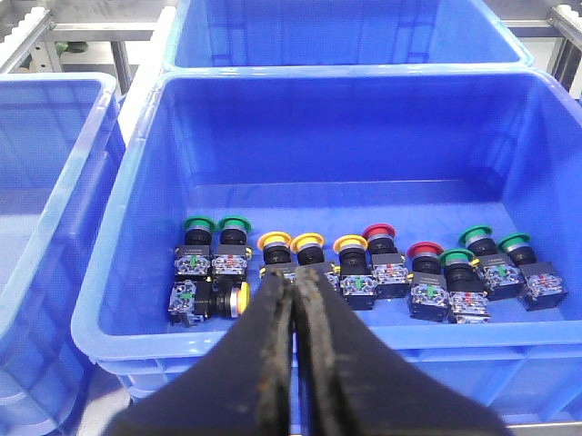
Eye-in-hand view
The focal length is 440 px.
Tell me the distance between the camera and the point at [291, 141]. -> about 542 mm
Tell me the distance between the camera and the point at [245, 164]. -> about 566 mm
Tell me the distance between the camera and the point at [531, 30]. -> about 1106 mm
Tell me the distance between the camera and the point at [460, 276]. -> about 453 mm
